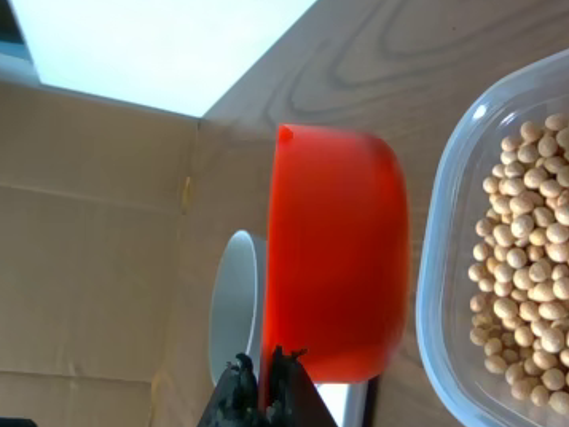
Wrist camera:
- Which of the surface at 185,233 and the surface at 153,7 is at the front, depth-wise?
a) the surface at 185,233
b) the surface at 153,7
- b)
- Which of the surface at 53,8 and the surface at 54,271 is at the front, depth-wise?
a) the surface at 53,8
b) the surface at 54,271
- a)
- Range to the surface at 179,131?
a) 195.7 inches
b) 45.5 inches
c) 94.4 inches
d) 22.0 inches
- b)
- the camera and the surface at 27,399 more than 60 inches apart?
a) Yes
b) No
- b)
